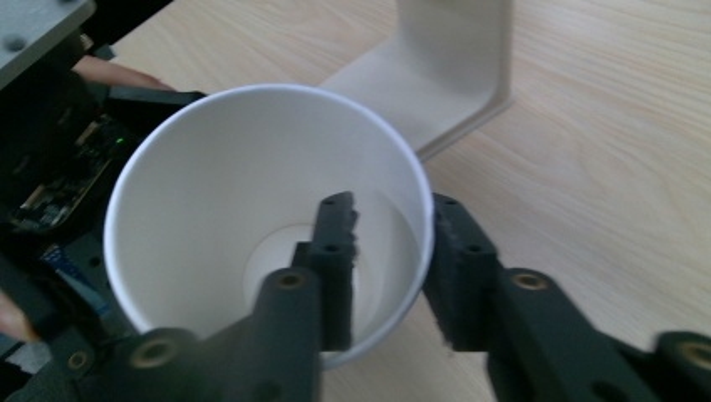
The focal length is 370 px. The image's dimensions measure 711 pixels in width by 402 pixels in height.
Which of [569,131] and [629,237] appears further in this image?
[569,131]

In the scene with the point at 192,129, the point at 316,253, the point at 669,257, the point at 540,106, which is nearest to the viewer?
the point at 316,253

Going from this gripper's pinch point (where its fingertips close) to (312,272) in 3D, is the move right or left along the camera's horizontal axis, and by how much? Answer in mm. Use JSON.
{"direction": "left", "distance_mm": 17}

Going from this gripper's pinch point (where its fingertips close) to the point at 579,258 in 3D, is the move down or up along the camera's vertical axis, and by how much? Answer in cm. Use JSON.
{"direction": "down", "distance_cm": 2.0}

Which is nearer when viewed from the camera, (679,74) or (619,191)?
(619,191)

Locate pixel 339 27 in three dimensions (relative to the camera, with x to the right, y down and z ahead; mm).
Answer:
(-13, -151, 317)

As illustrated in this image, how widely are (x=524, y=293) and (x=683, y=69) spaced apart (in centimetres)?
21.4

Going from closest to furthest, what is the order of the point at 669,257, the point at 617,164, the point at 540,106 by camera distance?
the point at 669,257 < the point at 617,164 < the point at 540,106

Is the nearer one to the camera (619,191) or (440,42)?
(619,191)

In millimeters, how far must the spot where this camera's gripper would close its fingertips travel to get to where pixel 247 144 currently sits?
56

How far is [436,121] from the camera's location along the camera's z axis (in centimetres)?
22.4

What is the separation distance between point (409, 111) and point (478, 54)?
0.174 ft

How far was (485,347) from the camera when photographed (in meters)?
0.077

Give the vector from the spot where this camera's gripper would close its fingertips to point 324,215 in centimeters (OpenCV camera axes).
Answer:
(-1.6, -0.3, -2.3)

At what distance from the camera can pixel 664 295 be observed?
147 millimetres

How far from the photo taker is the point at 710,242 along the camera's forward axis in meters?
0.152

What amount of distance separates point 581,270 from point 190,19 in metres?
0.456

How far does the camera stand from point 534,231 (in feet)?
0.577

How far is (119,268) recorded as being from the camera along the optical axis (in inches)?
3.37

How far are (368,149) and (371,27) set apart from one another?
222 millimetres

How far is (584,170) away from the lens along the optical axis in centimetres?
18.4

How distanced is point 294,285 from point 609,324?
0.144 m

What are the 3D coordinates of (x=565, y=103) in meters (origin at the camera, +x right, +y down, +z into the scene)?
(0.121, -0.056, 0.207)

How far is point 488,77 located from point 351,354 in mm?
183

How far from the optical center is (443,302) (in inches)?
3.19

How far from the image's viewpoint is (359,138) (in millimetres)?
120

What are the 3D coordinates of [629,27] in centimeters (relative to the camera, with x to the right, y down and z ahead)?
(16.8, -10.6, 22.1)
